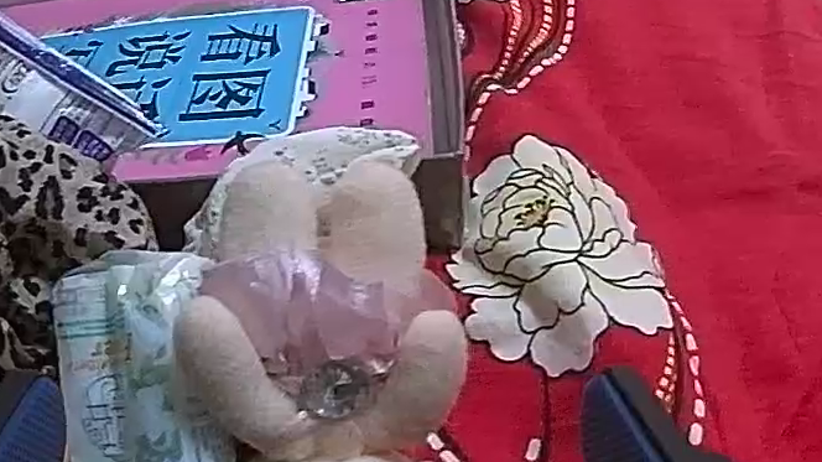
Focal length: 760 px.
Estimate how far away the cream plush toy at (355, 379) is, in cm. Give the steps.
Actual size ≈ 6.0 cm
Endpoints: (221, 425), (464, 342)
Size in pixels = √((464 - 221)² + (425 - 342)²) = 257 px
Depth = focal length × actual size / size in pixels = 760 × 6.0 / 257 = 17.7 cm
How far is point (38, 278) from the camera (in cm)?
21.3
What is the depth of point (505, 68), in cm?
33.8
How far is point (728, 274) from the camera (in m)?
0.242
